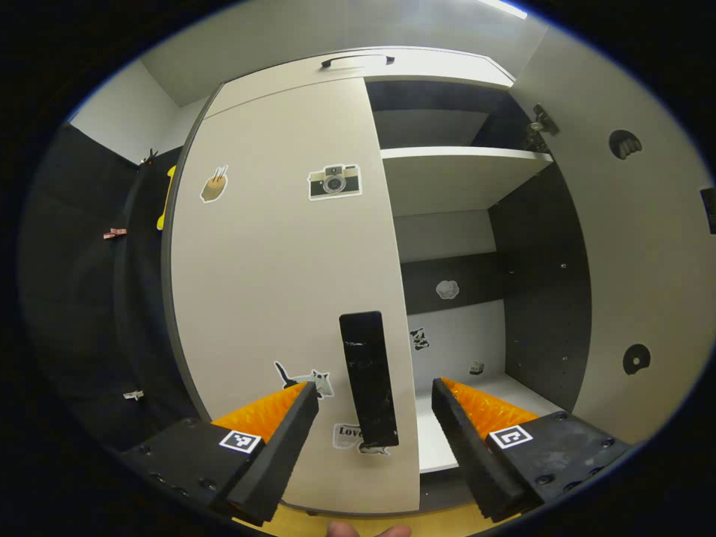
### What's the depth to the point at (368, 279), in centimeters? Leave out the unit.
19.5

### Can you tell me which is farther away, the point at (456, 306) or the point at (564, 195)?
point at (456, 306)

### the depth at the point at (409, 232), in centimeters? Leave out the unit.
48.7

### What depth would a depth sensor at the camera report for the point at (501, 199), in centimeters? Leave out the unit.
39.5

